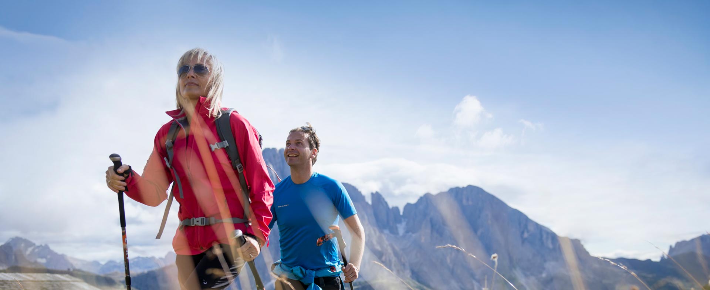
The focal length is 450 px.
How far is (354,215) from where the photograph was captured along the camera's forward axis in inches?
248

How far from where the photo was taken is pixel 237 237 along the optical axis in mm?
3488

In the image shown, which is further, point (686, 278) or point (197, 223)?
point (686, 278)

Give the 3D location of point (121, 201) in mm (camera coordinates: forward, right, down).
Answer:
(3859, -1992, 483)

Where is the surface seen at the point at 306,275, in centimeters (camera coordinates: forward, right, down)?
(571, -62, 164)

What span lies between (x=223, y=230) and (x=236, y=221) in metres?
0.12

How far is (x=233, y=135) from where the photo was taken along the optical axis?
154 inches

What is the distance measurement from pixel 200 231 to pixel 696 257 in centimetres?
484

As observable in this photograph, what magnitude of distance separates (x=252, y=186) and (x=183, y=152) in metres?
0.72

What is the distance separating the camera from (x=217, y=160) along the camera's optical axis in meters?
3.80

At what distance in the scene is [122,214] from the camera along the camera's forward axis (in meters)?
3.90

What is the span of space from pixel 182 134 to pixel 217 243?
41.4 inches

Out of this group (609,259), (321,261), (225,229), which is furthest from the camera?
(321,261)

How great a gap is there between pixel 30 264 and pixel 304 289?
130 inches

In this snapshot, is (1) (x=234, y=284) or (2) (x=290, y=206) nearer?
(1) (x=234, y=284)

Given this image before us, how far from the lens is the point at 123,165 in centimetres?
380

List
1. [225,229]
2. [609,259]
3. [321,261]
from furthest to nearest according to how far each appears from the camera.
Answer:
[321,261], [609,259], [225,229]

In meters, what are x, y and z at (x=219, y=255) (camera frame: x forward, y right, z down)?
(3.52, -1.05, 0.86)

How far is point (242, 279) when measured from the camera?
4477mm

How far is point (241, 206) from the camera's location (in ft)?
12.4

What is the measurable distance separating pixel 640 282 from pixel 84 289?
943cm

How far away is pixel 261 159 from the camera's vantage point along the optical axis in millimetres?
3934
